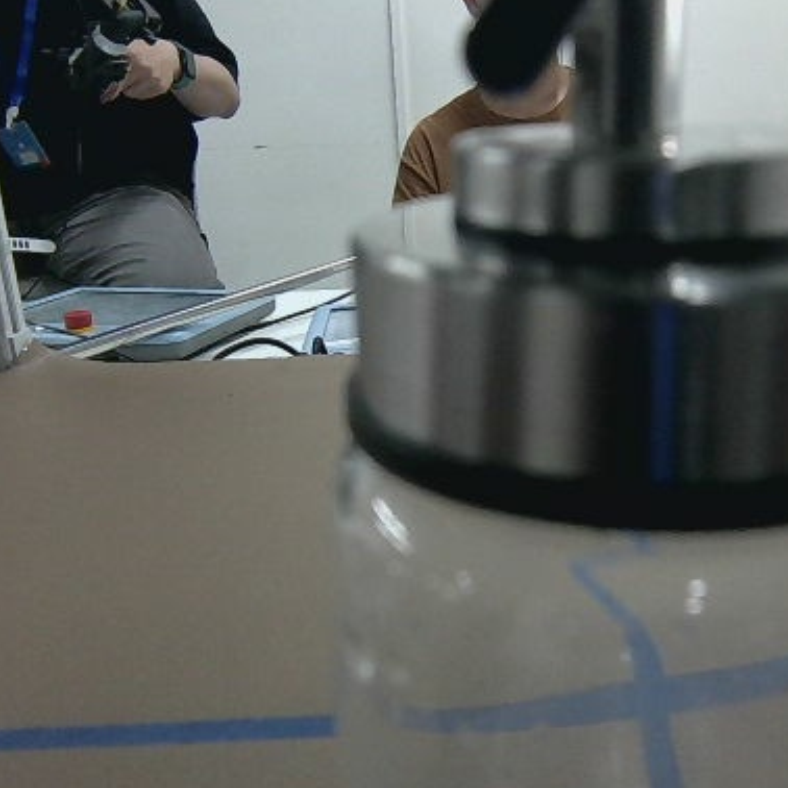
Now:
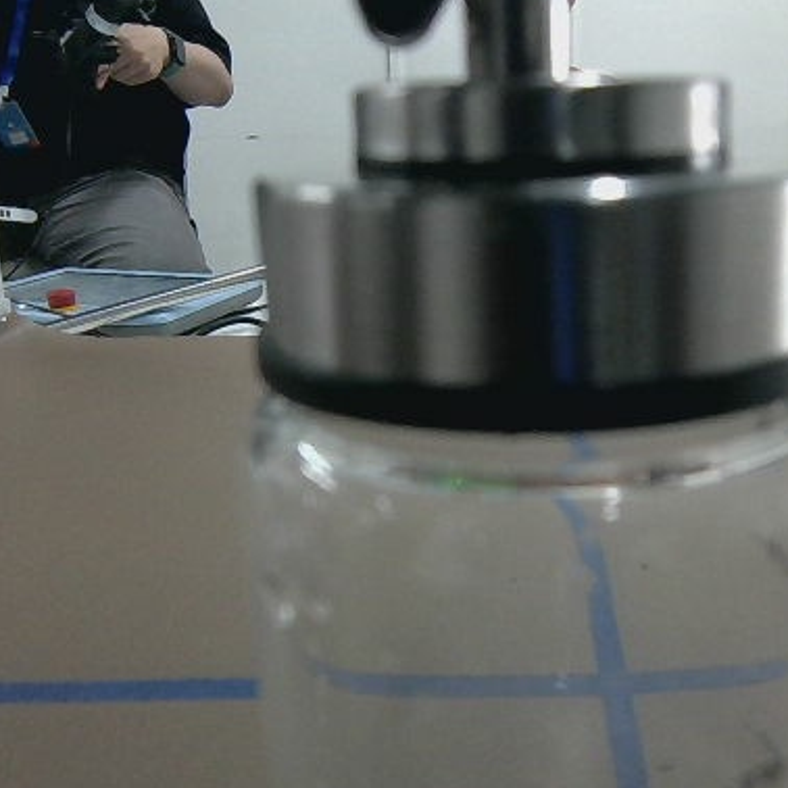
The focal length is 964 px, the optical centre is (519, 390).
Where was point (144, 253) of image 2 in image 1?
[157, 269]
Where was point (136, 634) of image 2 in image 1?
[175, 674]
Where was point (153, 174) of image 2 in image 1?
[163, 189]
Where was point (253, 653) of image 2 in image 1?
[291, 691]
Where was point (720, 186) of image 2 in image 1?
moved
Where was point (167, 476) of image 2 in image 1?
[196, 507]
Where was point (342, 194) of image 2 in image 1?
moved
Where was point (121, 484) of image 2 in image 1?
[151, 517]
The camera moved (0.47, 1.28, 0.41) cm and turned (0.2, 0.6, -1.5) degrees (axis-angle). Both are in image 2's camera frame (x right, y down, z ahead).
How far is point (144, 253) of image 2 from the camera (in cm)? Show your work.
Match in image 1: (157, 269)
Lens distortion: small
Corrected for the turn = (157, 269) rotated by (-0.2, -0.6, 1.5) degrees = (149, 262)
Parallax in y = 262 − 253 = 9 px, too small to triangulate
Depth ≈ 139.0 cm
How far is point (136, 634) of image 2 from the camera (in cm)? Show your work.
Match in image 1: (175, 674)
Lens distortion: small
Corrected for the turn = (175, 674) rotated by (-0.2, -0.6, 1.5) degrees = (156, 669)
Parallax in y = 669 − 634 = 35 px
Pixels from centre = 669 − 390 = 279 px
Depth = (focal length × move down − pixels from centre × move ahead) ÷ parallax = (964 × 1.28 − 279 × 0.41) ÷ 35 = (1233.92 − 114.39) ÷ 35 = 1119.53 ÷ 35 = 32.0 cm
